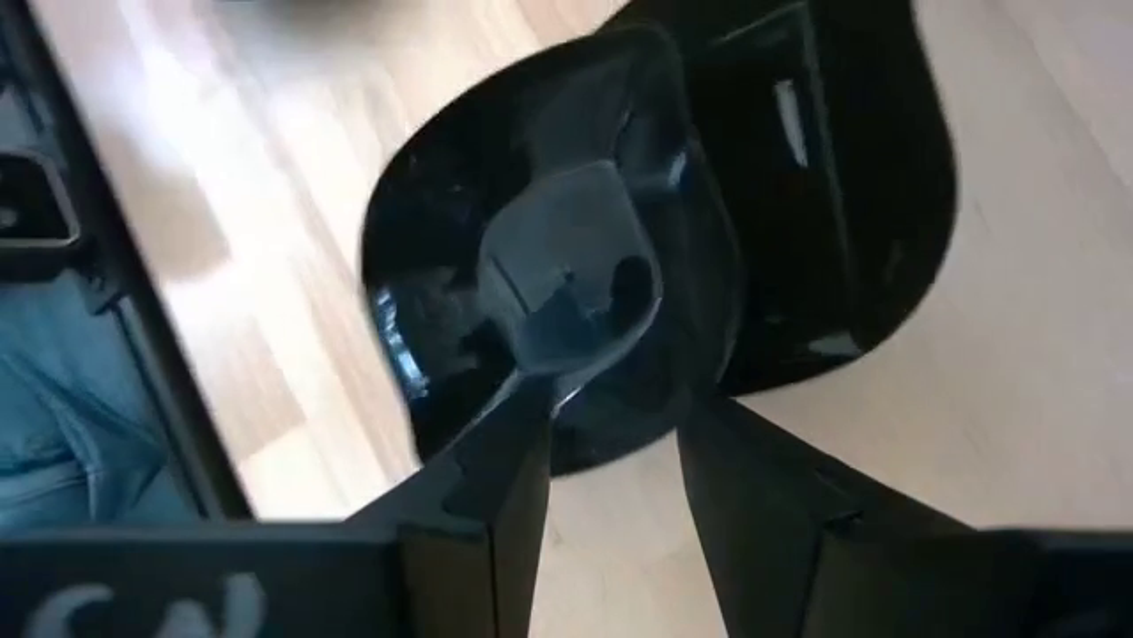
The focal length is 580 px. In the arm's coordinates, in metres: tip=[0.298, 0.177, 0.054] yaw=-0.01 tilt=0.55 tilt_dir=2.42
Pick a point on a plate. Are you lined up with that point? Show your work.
Plate: at (551, 337)
Spot straight below the gripper: (628, 412)
Error right in the picture ≈ -0.016 m
Error up in the picture ≈ 0.015 m
Picture right, in the arm's axes = (cos(yaw), sin(yaw)) = (cos(-0.01), sin(-0.01)) = (1.000, -0.010)
Picture up, in the arm's axes = (-sin(yaw), cos(yaw)) = (0.010, 1.000)
Move = error right · picture right + error up · picture up = -0.016 · (1.000, -0.010) + 0.015 · (0.010, 1.000) = (-0.016, 0.015) m
New position = tip + move = (0.298, 0.177) + (-0.016, 0.015) = (0.282, 0.192) m
Length of the move = √((-0.016)² + 0.015²) = 0.022 m
Lined up (within 0.02 m)? 0.022 ≥ 0.02, so no
